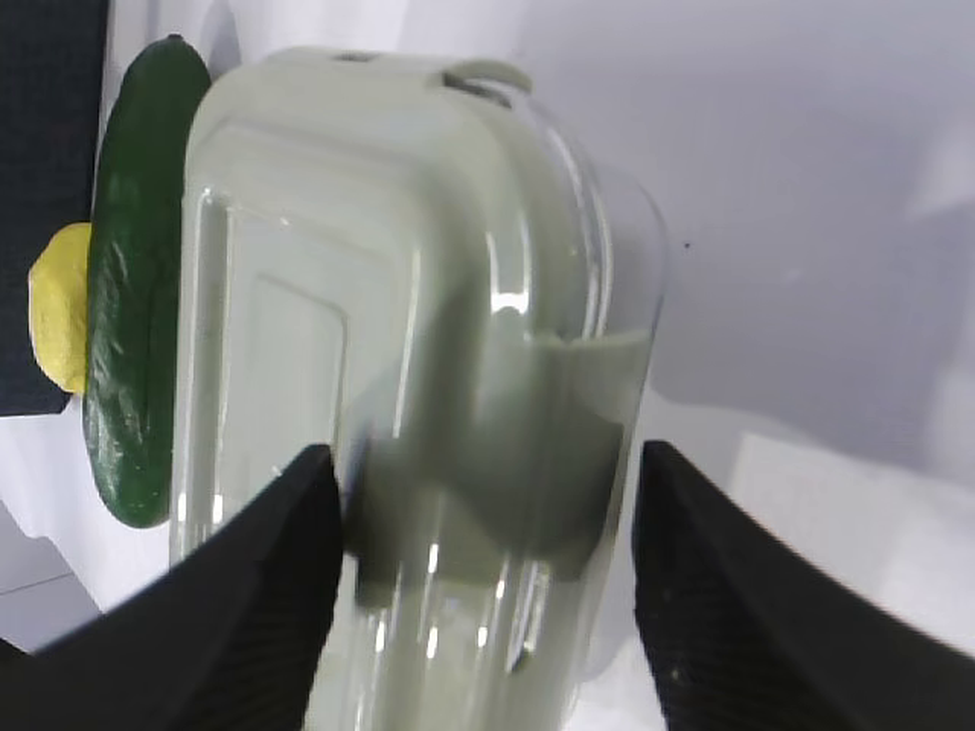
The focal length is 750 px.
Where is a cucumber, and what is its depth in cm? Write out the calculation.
Pixel: (137, 220)
Opposite edges: (115, 516), (161, 40)
Span in pixels = sqrt((161 - 115)^2 + (516 - 40)^2) = 478 px
True span ≈ 17.0 cm
Depth = focal length * true span / span in pixels = 750 * 17.0 / 478 = 26.7 cm
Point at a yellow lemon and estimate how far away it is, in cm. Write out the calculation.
Pixel: (58, 273)
Opposite edges: (55, 382), (60, 230)
Span in pixels = sqrt((60 - 55)^2 + (382 - 230)^2) = 152 px
True span ≈ 5.9 cm
Depth = focal length * true span / span in pixels = 750 * 5.9 / 152 = 29.1 cm
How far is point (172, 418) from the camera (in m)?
0.266
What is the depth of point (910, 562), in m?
0.125
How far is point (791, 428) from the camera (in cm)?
13.6
